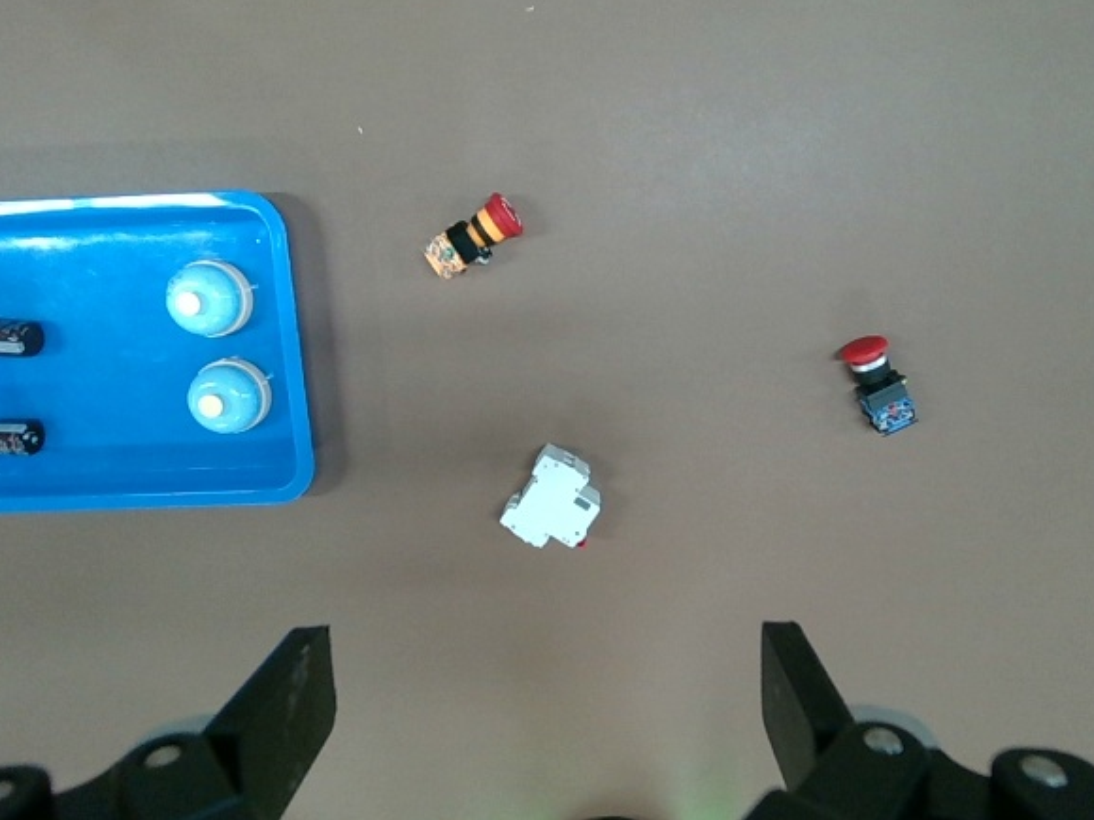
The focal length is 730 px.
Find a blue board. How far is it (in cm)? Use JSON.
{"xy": [82, 266], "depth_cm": 61.6}
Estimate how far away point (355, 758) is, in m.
0.71
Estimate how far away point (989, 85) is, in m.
0.58
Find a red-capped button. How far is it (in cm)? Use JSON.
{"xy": [868, 349], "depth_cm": 59.5}
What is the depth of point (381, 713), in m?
0.70
